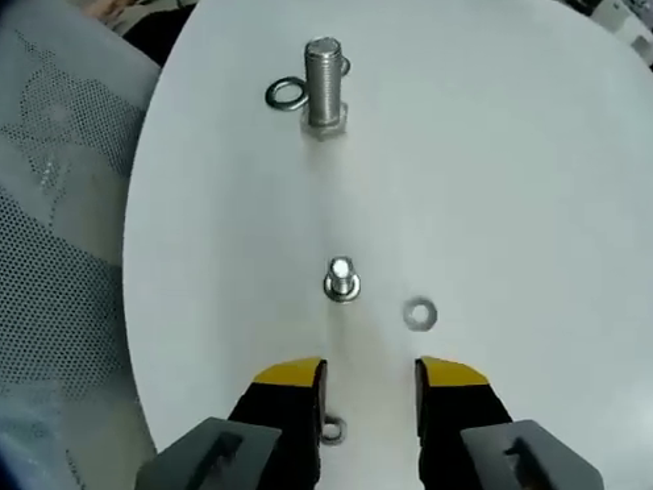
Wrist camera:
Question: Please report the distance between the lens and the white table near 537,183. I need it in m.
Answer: 0.165

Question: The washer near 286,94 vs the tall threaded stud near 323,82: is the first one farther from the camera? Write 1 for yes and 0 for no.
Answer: 1

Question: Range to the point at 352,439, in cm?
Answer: 13.3

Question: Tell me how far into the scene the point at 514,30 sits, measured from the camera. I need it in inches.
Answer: 8.7

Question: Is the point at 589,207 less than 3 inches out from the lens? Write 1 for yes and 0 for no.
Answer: 0

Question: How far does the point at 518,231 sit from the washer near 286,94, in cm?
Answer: 19.7

